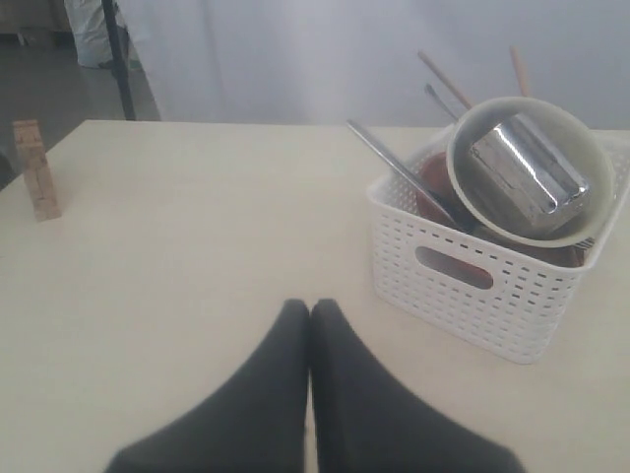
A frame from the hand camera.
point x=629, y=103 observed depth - 87.1 cm
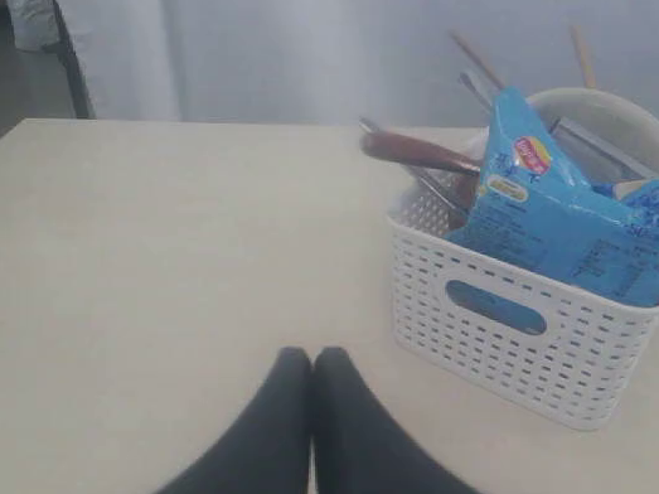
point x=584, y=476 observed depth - 32.4 cm
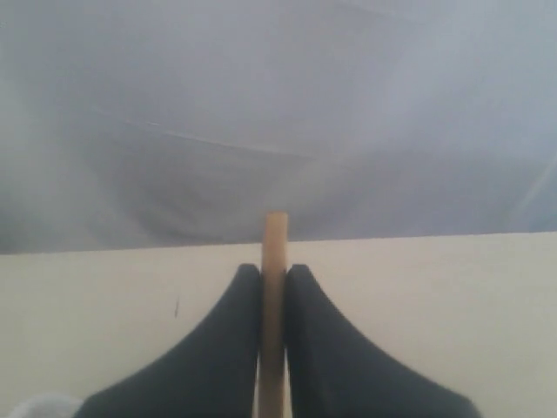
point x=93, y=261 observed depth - 41.3 cm
